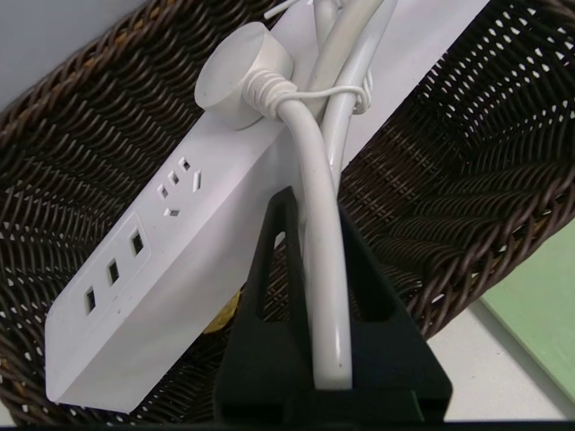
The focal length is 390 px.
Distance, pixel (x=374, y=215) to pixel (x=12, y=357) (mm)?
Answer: roughly 208 mm
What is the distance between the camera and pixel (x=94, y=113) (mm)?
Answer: It's roughly 202 mm from the lens.
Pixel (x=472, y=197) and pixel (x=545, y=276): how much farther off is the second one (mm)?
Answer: Pixel (x=545, y=276) sits 37 mm further back.
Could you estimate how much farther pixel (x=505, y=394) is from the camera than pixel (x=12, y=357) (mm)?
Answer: Roughly 66 mm farther from the camera.
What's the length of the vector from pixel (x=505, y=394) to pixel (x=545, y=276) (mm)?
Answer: Around 75 mm, point to point.
